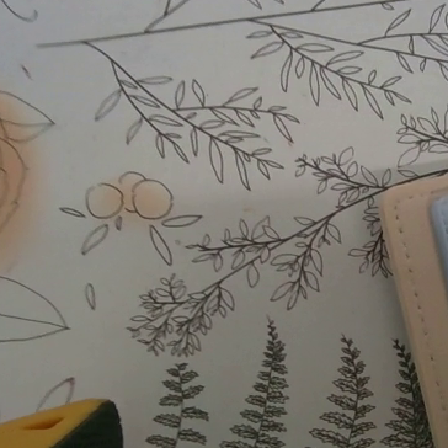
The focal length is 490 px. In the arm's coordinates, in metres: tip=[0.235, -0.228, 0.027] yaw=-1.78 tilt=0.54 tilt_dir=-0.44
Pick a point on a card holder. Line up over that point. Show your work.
Card holder: at (431, 216)
Spot straight below the gripper: (294, 396)
Error right in the picture ~ 0.034 m
Error up in the picture ~ 0.043 m
Picture right, in the arm's axes = (cos(yaw), sin(yaw)) = (cos(-1.78), sin(-1.78)) = (-0.208, -0.978)
Picture up, in the arm's axes = (-sin(yaw), cos(yaw)) = (0.978, -0.208)
Move = error right * picture right + error up * picture up = 0.034 * (-0.208, -0.978) + 0.043 * (0.978, -0.208) = (0.035, -0.042) m
Target = tip + move = (0.235, -0.228) + (0.035, -0.042) = (0.270, -0.270) m
Distance to move = sqrt(0.035**2 + (-0.042)**2) = 0.055 m
Lined up before moving (within 0.02 m)? 0.055 >= 0.02, so no
